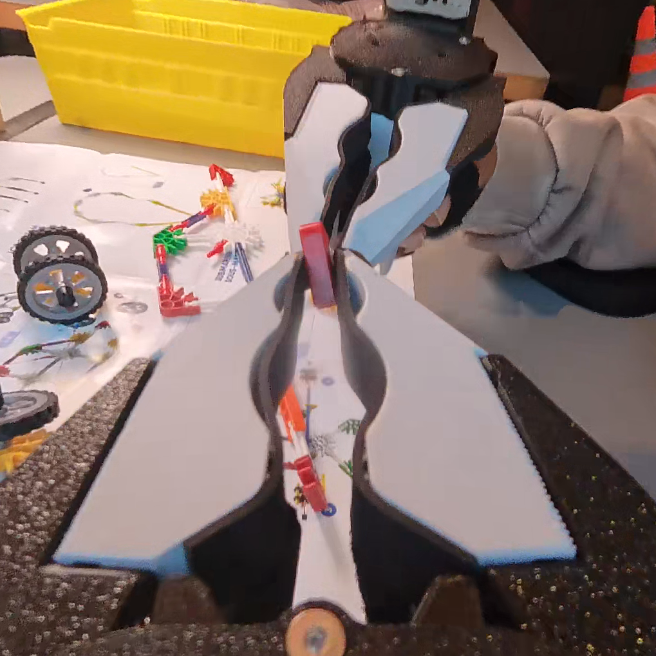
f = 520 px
In terms of distance to the camera, between the spot at 351,227 and the spot at 326,539 the larger belongs to the spot at 326,539.
Of the spot at 39,89 and the spot at 119,375, the one farther from the camera is the spot at 39,89.
The distance between the lens and the spot at 398,331 is 4 in.
The estimated distance from the spot at 398,331 to the spot at 351,227 is 3 in.
The depth of the spot at 311,528 is 9 in.
Along the camera's viewing axis, the spot at 589,408 is 11 in out.
The actual distance between the spot at 39,89 and the spot at 589,408 is close to 26 in.
